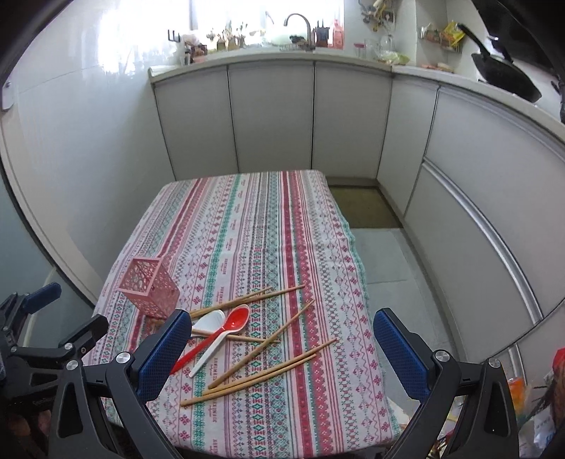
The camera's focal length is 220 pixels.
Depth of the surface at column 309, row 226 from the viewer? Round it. 54 centimeters
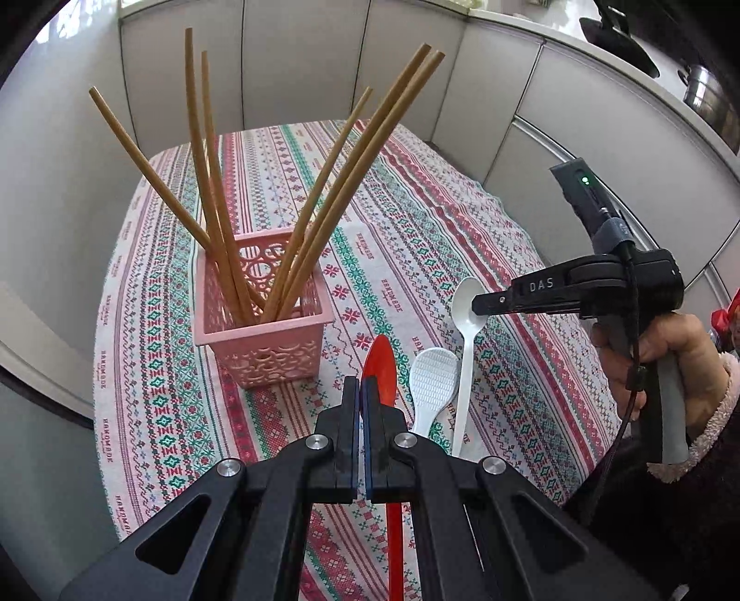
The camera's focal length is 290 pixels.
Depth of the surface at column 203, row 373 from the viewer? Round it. 22 centimeters
